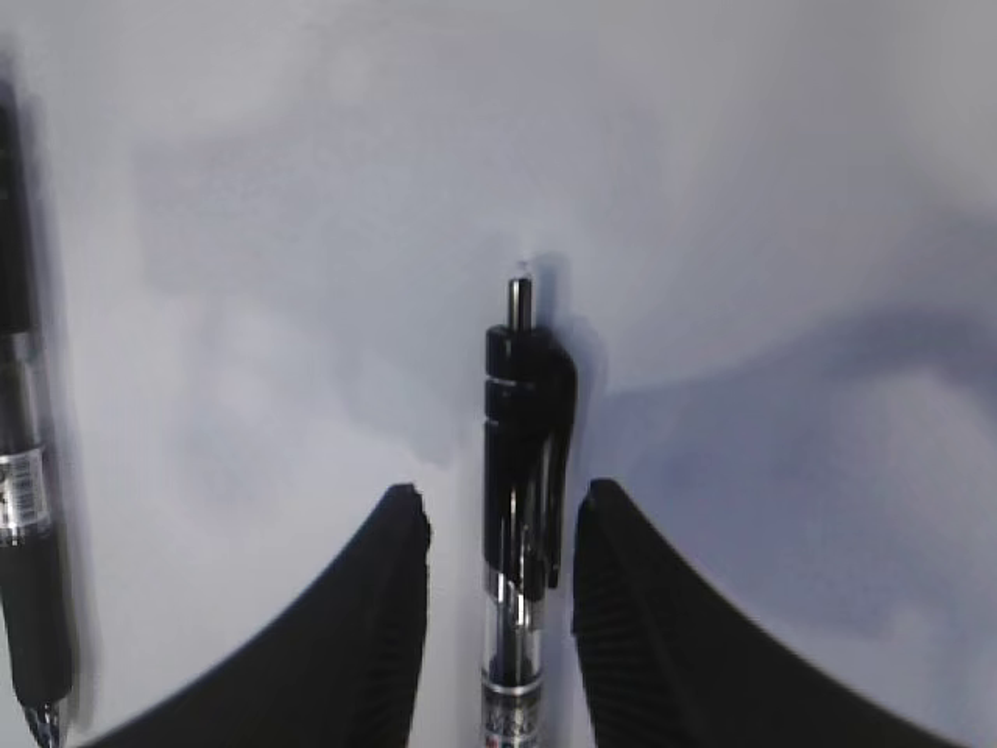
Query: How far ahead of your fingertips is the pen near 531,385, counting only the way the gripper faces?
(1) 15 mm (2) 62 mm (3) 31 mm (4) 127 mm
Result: (1) 15 mm
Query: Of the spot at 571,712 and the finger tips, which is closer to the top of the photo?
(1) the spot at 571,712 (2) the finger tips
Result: (2) the finger tips
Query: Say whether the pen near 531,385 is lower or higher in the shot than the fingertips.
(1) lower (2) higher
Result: (2) higher
